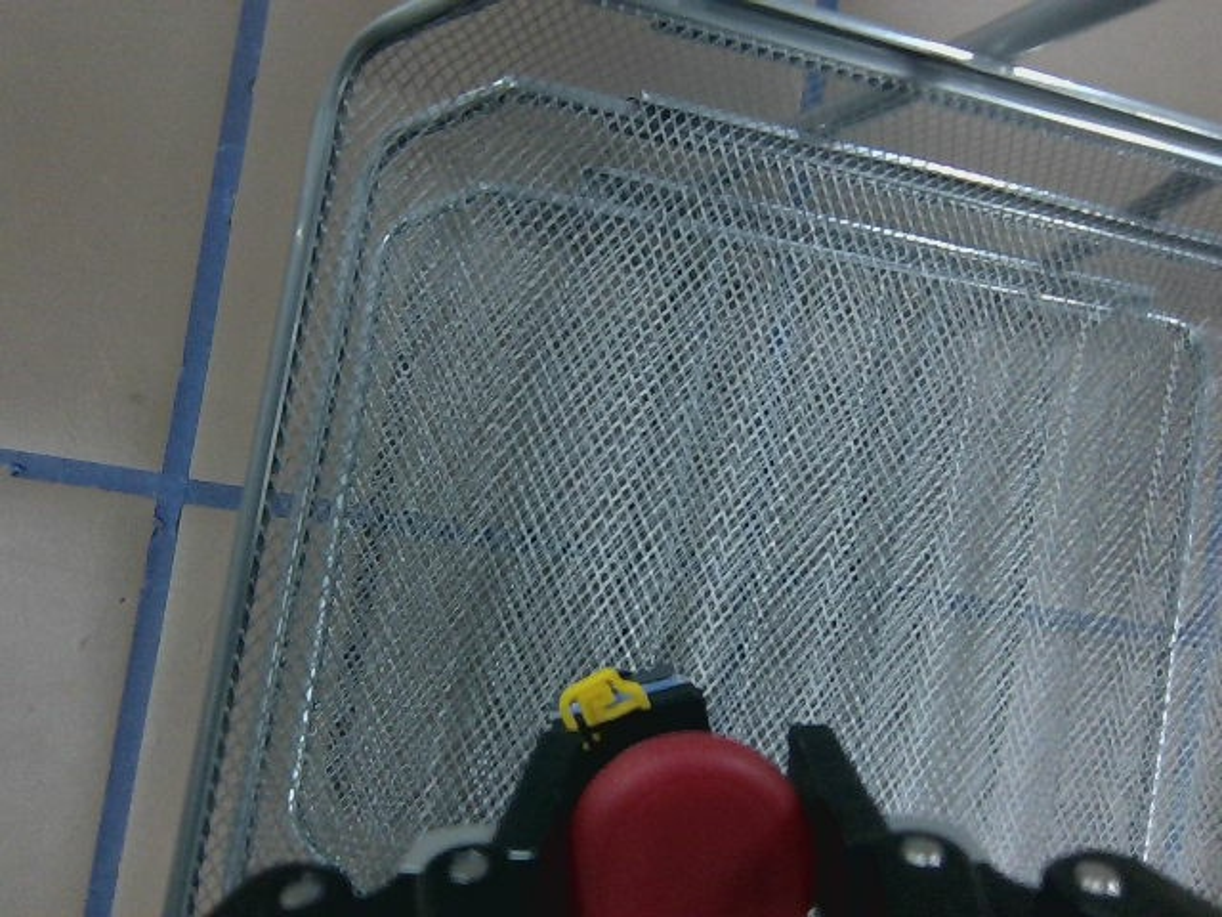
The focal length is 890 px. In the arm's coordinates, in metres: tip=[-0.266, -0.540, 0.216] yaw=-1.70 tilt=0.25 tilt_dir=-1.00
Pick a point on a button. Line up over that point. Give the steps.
Button: at (690, 833)
Where the gripper would land: (681, 780)
Gap right in the image ≈ -0.006 m
Gap up in the image ≈ 0.001 m
Image right, in the arm's axes = (cos(yaw), sin(yaw)) = (cos(-1.70), sin(-1.70)) = (-0.129, -0.992)
Image up, in the arm's axes = (-sin(yaw), cos(yaw)) = (0.992, -0.129)
Move = gap right · image right + gap up · image up = -0.006 · (-0.129, -0.992) + 0.001 · (0.992, -0.129) = (0.002, 0.006) m
Target = tip + move = (-0.266, -0.540) + (0.002, 0.006) = (-0.264, -0.534) m
Length of the move = √(0.002² + 0.006²) = 0.006 m
Already lined up (within 0.02 m)? 0.006 < 0.02, so yes
